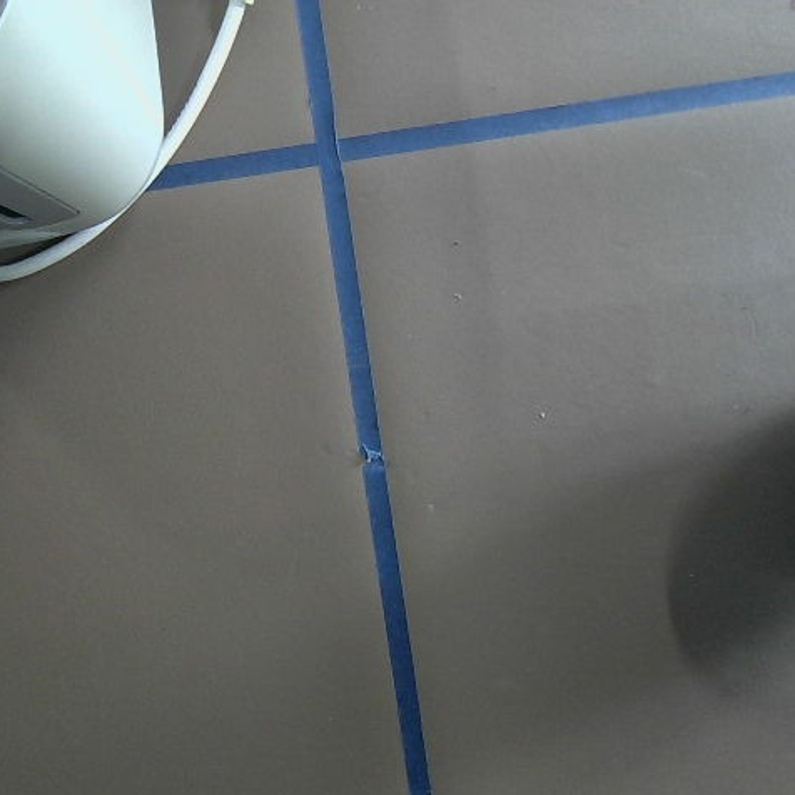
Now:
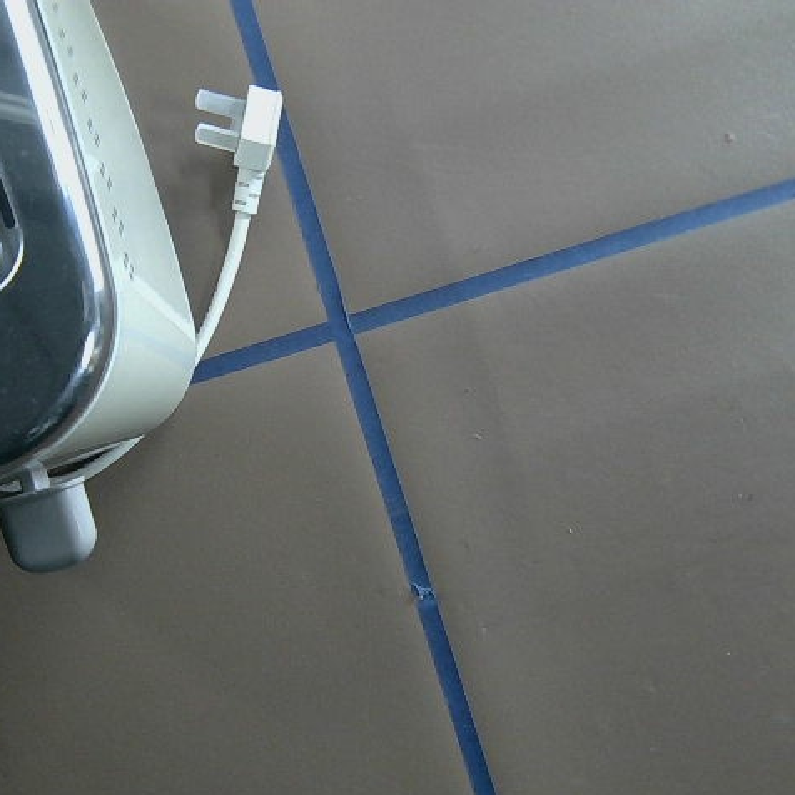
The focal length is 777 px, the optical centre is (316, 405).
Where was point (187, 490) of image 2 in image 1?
[134, 305]
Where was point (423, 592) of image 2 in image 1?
[372, 455]
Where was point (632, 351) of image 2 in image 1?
[645, 228]
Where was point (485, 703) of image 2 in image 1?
[419, 585]
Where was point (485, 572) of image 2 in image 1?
[443, 445]
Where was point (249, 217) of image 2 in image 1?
[244, 6]
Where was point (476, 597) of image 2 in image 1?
[429, 470]
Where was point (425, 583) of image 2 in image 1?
[375, 447]
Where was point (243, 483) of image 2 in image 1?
[195, 307]
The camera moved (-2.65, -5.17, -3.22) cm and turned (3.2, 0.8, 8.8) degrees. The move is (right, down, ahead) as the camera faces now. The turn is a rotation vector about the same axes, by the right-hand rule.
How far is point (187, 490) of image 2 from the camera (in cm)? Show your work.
Match in image 1: (134, 305)
Lens distortion: small
Without the rotation = (134, 305) rotated by (-3.2, -0.8, -8.8) degrees = (114, 378)
Disparity in y = 378 - 490 = -112 px
Pixels from centre = 378 - 405 = -27 px
Depth = (focal length × move down - pixels from centre × move ahead) / disparity = (777 × (-5.17) - (-27) × (-3.22)) / (-112) = (-4017.09 - 86.94) / (-112) = -4104.03 / (-112) = 36.6 cm
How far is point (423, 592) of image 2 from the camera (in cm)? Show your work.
Match in image 1: (372, 455)
Lens distortion: small
Without the rotation = (372, 455) rotated by (-3.2, -0.8, -8.8) degrees = (372, 490)
Disparity in y = 490 - 592 = -102 px
Pixels from centre = 490 - 405 = 85 px
Depth = (focal length × move down - pixels from centre × move ahead) / disparity = (777 × (-5.17) - 85 × (-3.22)) / (-102) = (-4017.09 - (-273.7)) / (-102) = -3743.39 / (-102) = 36.7 cm
